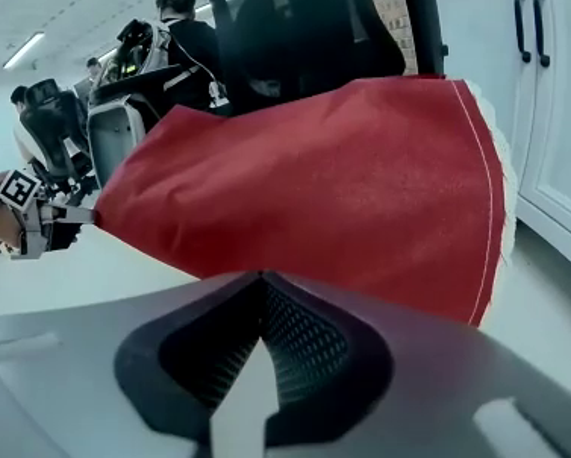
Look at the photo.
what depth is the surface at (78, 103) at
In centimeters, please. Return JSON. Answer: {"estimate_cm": 125.2}
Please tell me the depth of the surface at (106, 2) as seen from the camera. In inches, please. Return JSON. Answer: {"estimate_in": 77.6}
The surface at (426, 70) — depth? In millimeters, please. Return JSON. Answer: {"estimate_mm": 235}
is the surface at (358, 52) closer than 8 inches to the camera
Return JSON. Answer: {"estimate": false}
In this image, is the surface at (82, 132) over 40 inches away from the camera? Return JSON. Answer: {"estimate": true}
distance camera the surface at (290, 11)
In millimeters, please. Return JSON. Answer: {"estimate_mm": 382}
